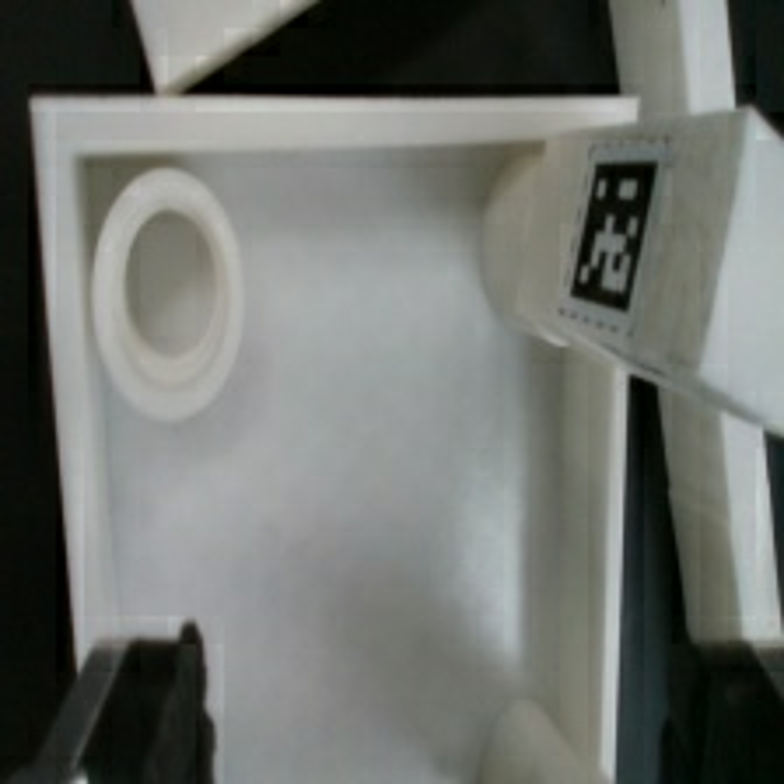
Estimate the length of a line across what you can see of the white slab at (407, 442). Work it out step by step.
Real size ≈ 16.5 cm
Edges: (61, 442), (624, 442)
Size in pixels = 624 - 61 = 563 px
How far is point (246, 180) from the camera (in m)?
0.157
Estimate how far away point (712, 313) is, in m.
0.107
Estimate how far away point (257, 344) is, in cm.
16.3
